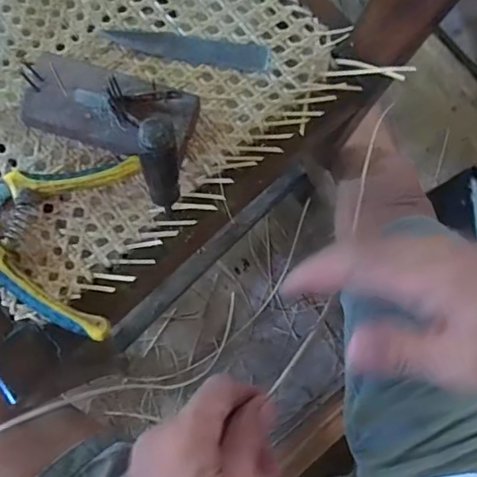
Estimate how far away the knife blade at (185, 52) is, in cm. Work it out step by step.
Edge pixels: (107, 38), (269, 59)
Real size across the view: about 13.6 cm
Size in the image = sqrt((269 - 107)^2 + (59 - 38)^2) = 163 px
Focal length: about 480 px
Distance from the camera = focal length * real size / size in the image = 480 * 13.6 / 163 = 40.0 cm
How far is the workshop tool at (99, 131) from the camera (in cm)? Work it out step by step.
Edge pixels: (27, 89), (191, 136)
Real size across the view: about 13.2 cm
Size in the image = sqrt((191 - 27)^2 + (136 - 89)^2) = 171 px
Distance from the camera = focal length * real size / size in the image = 480 * 13.2 / 171 = 37.1 cm
